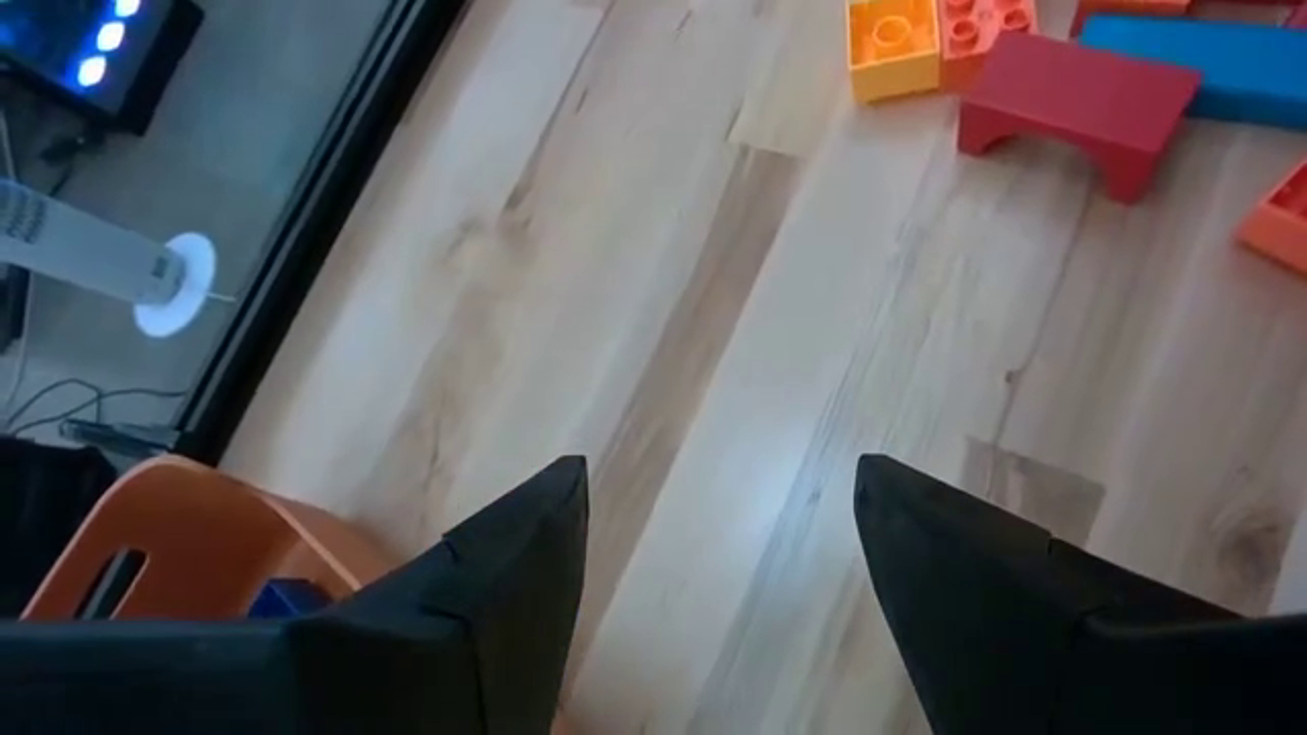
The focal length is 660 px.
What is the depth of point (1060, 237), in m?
0.221
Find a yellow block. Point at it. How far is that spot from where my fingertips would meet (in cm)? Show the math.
Where the fingertips would meet: at (720, 488), depth ≈ 11.0 cm
Yellow block: at (883, 68), depth ≈ 23.9 cm
Ahead = object depth - fingertip depth = 23.9 - 11.0 = 12.9 cm
Right of the fingertips ≈ 7.1 cm
Down from the fingertips ≈ -13.0 cm
Distance = √(ahead² + right² + down²) = √(12.9² + 7.1² + (-13.0)²) = 19.6 cm
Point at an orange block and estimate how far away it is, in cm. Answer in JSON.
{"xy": [1273, 231], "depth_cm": 18.7}
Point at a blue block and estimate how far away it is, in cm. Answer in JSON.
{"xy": [1250, 58], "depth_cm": 20.1}
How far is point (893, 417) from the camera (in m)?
0.225
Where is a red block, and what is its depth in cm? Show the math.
Position in the image: (1083, 94)
Opposite edges: (977, 79), (1166, 139)
Span in the image = √((1166 - 977)² + (139 - 79)²) = 198 px
True span ≈ 5.7 cm
Depth = focal length × true span / span in the image = 660 × 5.7 / 198 = 19.0 cm
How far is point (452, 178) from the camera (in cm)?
33.0
